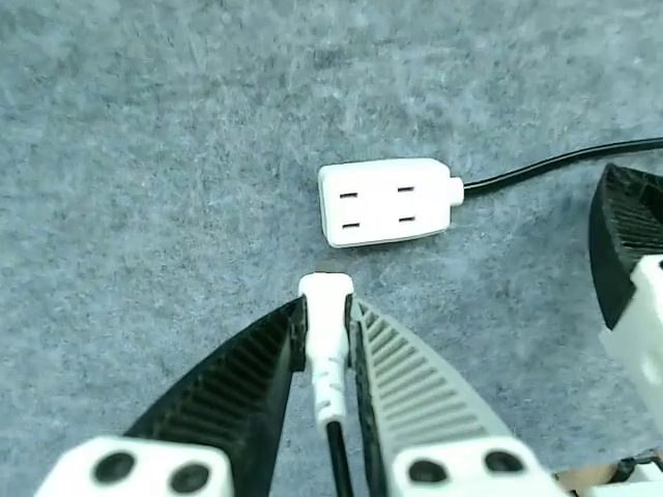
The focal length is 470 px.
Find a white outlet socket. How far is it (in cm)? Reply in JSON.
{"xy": [385, 202], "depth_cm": 18.1}
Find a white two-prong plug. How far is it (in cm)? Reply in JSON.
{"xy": [324, 311], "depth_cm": 13.6}
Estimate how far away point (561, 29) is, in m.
0.18
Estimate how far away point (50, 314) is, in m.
0.21
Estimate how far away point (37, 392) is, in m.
0.23
